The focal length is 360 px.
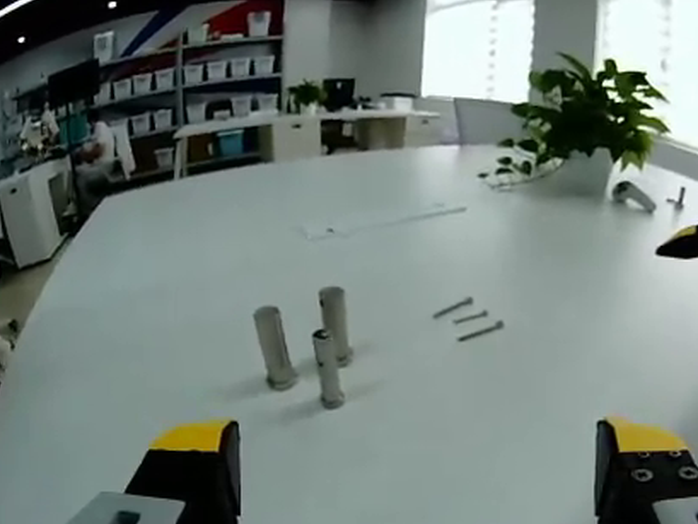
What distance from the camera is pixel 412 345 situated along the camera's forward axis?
1.007 feet

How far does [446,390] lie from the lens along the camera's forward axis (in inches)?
10.08

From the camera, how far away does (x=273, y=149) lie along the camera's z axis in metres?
2.84

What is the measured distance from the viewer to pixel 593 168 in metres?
0.73

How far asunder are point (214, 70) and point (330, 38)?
1.92 m

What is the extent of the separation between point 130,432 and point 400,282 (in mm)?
316

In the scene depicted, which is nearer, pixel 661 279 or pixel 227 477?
pixel 227 477

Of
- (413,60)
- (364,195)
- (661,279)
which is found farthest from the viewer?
(413,60)

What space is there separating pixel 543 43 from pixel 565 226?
2750 millimetres

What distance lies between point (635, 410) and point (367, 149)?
13.034ft

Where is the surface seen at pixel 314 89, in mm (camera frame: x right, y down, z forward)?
(-371, -1614, 3137)

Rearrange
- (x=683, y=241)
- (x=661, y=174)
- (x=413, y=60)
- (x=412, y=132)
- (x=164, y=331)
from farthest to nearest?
(x=413, y=60), (x=412, y=132), (x=661, y=174), (x=164, y=331), (x=683, y=241)

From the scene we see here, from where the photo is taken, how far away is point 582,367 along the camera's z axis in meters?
0.26

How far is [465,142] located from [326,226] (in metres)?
1.05

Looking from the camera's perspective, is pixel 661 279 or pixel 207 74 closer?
pixel 661 279

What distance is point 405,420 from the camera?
0.23 meters

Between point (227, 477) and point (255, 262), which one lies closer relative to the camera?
point (227, 477)

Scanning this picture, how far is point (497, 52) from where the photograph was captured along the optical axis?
2906mm

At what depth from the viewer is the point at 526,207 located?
641 millimetres

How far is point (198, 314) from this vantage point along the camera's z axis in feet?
1.18

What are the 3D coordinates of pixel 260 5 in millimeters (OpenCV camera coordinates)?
(-1556, -3901, 4457)

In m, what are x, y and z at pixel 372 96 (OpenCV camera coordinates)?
(0.301, -2.607, 5.282)

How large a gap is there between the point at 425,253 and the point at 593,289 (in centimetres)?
22.4
